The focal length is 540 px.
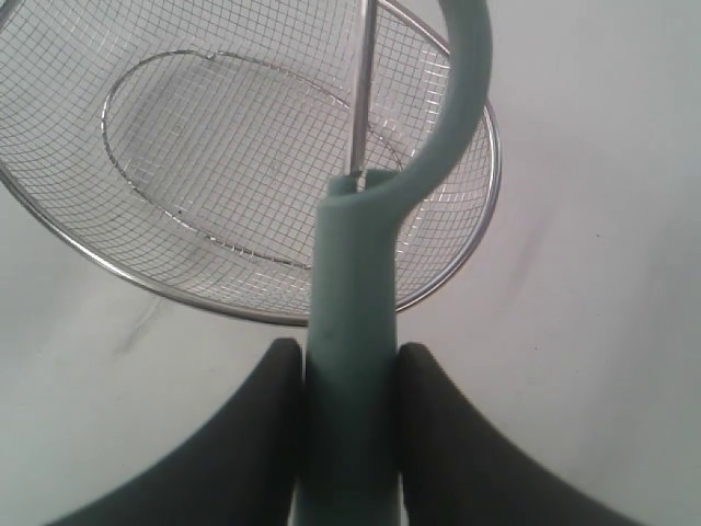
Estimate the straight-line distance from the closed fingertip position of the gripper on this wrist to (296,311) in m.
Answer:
0.169

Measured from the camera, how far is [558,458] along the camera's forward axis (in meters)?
0.313

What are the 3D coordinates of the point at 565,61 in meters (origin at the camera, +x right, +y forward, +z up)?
(0.153, 0.385, 0.127)

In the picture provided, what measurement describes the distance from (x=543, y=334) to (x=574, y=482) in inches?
3.29

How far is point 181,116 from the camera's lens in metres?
0.372

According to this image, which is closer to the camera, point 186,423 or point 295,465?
point 295,465

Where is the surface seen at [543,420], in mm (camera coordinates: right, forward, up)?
(114, 319, -105)

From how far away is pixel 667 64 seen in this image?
38.4cm

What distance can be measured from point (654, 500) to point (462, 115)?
29.8cm

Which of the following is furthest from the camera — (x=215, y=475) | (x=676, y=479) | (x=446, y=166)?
(x=676, y=479)

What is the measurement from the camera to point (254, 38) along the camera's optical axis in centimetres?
38.2

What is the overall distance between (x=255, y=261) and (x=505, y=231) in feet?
0.533

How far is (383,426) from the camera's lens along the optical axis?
0.081 m

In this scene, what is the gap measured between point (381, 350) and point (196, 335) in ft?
0.820

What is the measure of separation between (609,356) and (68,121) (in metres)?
0.373

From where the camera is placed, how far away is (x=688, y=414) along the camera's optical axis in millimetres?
320

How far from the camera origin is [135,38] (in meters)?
0.374

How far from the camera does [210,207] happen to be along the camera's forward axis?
354mm

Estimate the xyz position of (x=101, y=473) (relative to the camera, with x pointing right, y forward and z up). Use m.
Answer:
(-0.141, 0.310, -0.132)

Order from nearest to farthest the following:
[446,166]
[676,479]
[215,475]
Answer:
[215,475], [446,166], [676,479]

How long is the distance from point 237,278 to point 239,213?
0.144 feet

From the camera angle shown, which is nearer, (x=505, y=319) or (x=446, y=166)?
(x=446, y=166)

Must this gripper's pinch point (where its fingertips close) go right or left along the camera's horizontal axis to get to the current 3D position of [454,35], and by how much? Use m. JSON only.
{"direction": "right", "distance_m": 0.021}

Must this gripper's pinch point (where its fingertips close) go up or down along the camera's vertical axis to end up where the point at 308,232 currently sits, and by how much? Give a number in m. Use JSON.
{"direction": "up", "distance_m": 0.039}

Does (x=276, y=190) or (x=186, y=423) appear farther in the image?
(x=276, y=190)

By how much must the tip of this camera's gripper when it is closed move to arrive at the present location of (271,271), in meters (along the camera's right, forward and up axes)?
(-0.051, 0.222, 0.015)

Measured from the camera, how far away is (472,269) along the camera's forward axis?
1.130 feet
